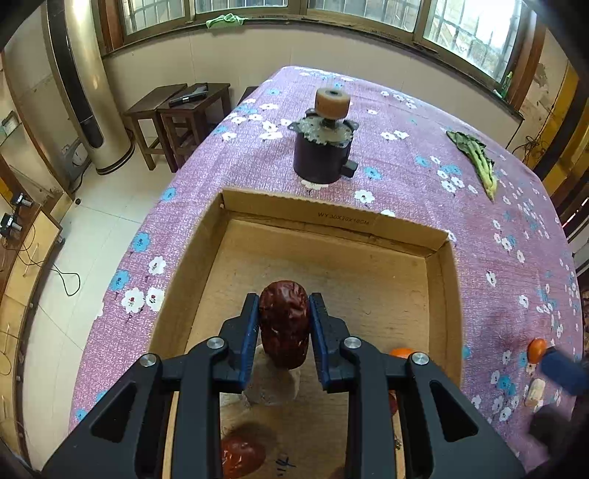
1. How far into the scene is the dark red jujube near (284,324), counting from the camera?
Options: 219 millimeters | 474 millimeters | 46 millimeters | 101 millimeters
101 millimeters
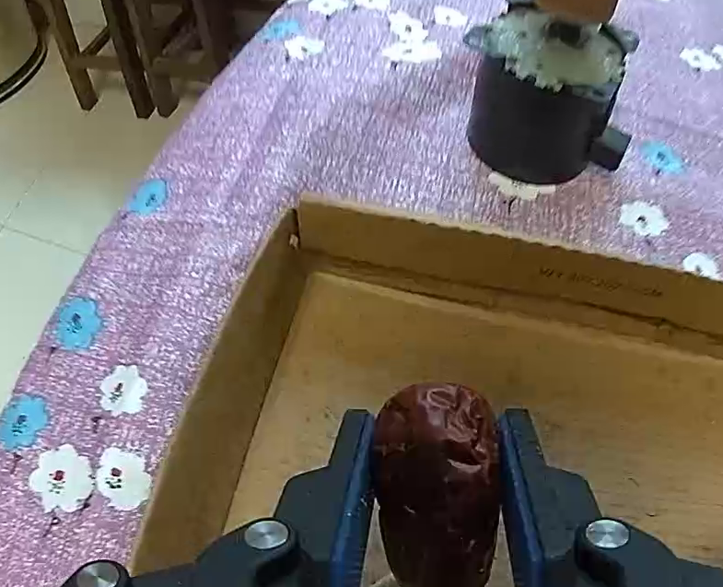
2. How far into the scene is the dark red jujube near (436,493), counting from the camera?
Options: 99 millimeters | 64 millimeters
99 millimeters
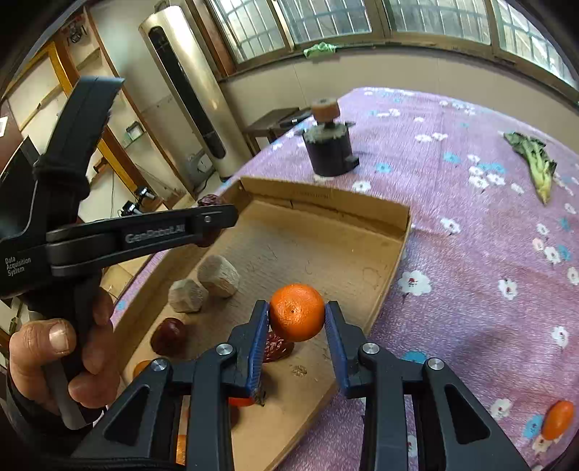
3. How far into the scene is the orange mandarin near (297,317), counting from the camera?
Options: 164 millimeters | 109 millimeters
109 millimeters
